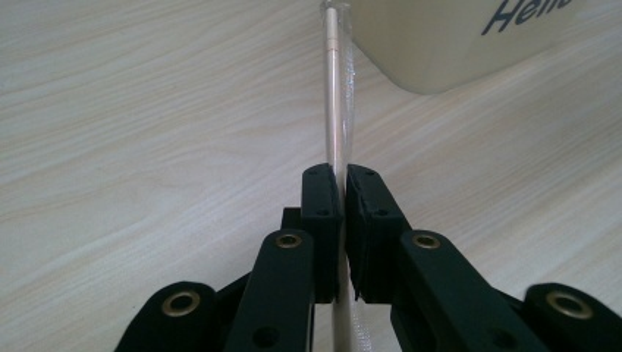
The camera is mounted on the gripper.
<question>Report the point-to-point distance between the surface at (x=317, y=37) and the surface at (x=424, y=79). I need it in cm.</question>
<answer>9.1</answer>
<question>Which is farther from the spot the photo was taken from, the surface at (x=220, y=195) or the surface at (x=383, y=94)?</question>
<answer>surface at (x=383, y=94)</answer>
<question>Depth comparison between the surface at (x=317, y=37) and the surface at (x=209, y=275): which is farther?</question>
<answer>surface at (x=317, y=37)</answer>
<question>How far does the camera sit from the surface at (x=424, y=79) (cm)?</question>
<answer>20.2</answer>
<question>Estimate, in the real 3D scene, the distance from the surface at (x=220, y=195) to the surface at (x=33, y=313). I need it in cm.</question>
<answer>9.9</answer>
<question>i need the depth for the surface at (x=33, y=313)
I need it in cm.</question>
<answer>14.6</answer>
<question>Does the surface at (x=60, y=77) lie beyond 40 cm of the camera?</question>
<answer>No.</answer>
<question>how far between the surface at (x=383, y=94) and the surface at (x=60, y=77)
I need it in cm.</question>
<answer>22.7</answer>
